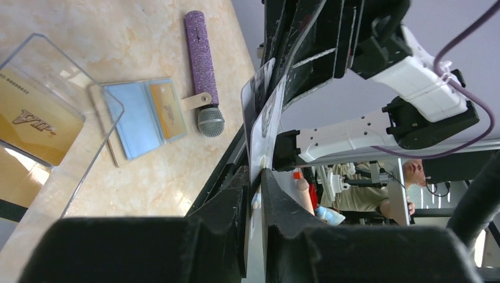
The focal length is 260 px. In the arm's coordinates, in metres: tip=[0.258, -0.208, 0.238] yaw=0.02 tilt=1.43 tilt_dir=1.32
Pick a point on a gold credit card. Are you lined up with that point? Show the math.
Gold credit card: pixel (40, 126)
Spot straight below the gripper: (47, 202)
Offset right in the image ≈ -0.030 m
Offset up in the image ≈ 0.067 m
Image right, in the arm's axes = (cos(yaw), sin(yaw)) = (cos(0.02), sin(0.02)) = (1.000, 0.020)
Image up, in the arm's axes = (-sin(yaw), cos(yaw)) = (-0.020, 1.000)
Move = offset right × image right + offset up × image up = -0.030 × (1.000, 0.020) + 0.067 × (-0.020, 1.000) = (-0.031, 0.066) m
New position = tip + move = (0.258, -0.208) + (-0.031, 0.066) = (0.227, -0.142) m
Length of the move = √((-0.031)² + 0.066²) = 0.073 m
Lined up (within 0.02 m)? 0.073 ≥ 0.02, so no
